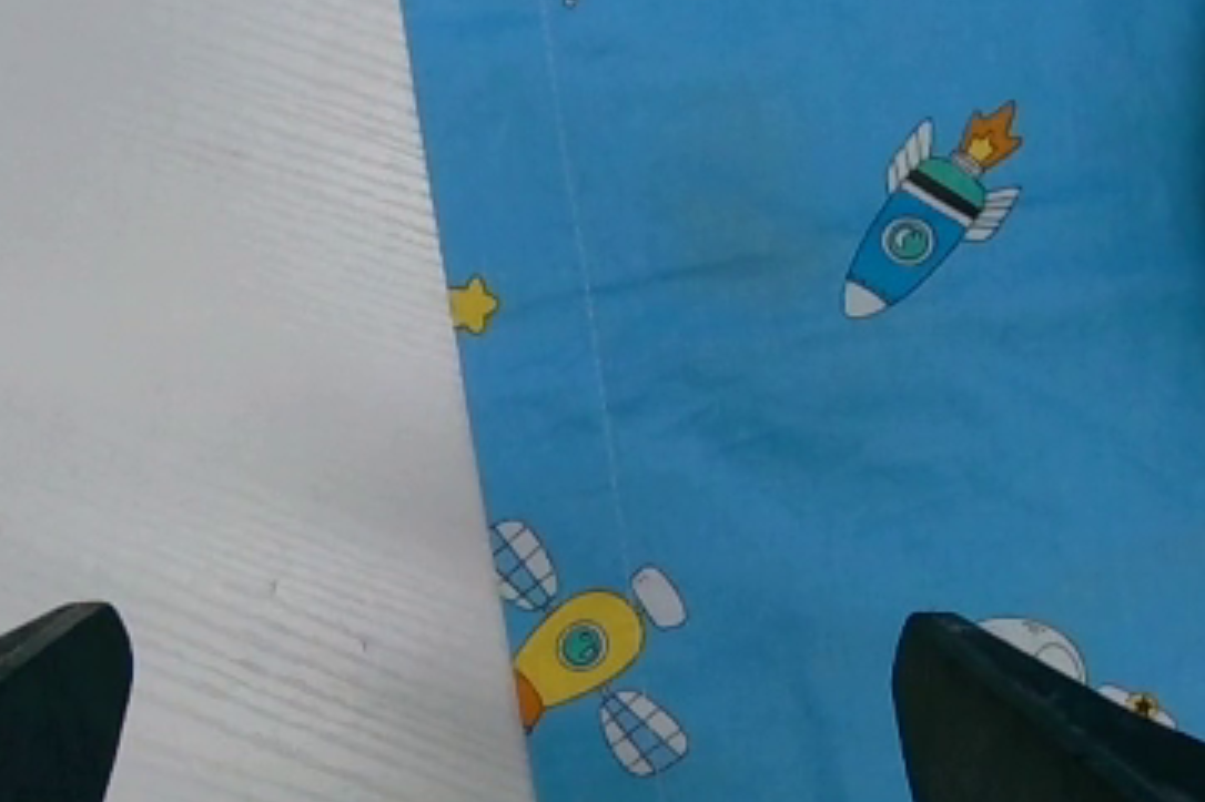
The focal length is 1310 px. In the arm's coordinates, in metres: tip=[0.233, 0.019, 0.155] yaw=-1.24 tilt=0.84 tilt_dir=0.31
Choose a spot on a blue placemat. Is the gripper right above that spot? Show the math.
Blue placemat: at (827, 364)
Spot straight below the gripper: (518, 532)
Error right in the picture ~ 0.068 m
Error up in the picture ~ 0.037 m
Picture right, in the arm's axes = (cos(yaw), sin(yaw)) = (cos(-1.24), sin(-1.24)) = (0.325, -0.946)
Picture up, in the arm's axes = (-sin(yaw), cos(yaw)) = (0.946, 0.325)
Move = error right * picture right + error up * picture up = 0.068 * (0.325, -0.946) + 0.037 * (0.946, 0.325) = (0.057, -0.052) m
Target = tip + move = (0.233, 0.019) + (0.057, -0.052) = (0.290, -0.033) m
Length of the move = sqrt(0.057**2 + (-0.052)**2) = 0.077 m
Lined up (within 0.02 m)? 0.077 >= 0.02, so no
